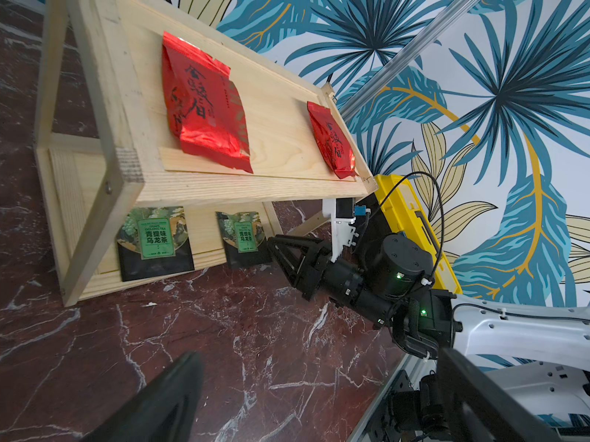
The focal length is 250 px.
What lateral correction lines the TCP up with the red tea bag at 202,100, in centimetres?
Looks like 8.3cm to the left.

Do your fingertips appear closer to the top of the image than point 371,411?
Yes.

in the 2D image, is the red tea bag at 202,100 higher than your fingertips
Yes.

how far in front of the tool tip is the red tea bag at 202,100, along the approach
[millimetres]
The red tea bag at 202,100: 132mm.

